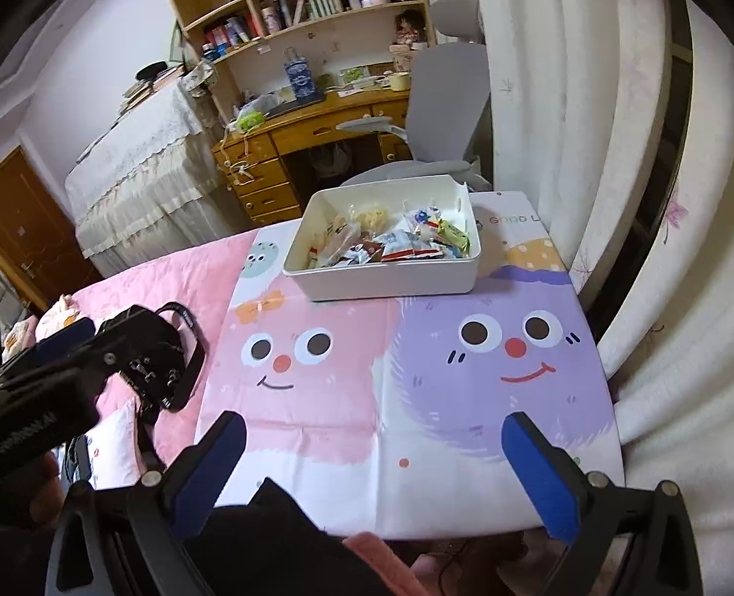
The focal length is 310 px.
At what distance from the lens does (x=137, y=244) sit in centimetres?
159.8

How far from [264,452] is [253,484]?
0.054m

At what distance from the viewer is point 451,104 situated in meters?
0.778

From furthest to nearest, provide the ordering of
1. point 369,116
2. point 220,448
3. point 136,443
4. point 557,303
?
1. point 369,116
2. point 136,443
3. point 557,303
4. point 220,448

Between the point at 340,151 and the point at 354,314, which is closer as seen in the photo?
the point at 354,314

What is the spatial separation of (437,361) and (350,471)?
0.633ft

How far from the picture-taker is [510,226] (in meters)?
0.549

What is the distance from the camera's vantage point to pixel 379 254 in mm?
473

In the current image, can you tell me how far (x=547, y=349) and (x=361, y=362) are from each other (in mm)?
278

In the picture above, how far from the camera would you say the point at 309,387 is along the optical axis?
17.18 inches

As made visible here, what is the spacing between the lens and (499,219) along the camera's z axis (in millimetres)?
567

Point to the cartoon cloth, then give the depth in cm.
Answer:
(398, 380), 41.1 cm

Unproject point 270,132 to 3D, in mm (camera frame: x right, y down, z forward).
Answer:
(-461, -799, 1247)

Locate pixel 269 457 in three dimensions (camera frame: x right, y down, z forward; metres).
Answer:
(-0.143, 0.228, 0.381)

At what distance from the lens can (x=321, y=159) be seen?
66.64 inches

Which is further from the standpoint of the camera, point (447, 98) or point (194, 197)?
point (194, 197)

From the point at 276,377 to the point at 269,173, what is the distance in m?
1.288

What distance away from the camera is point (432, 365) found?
412 mm
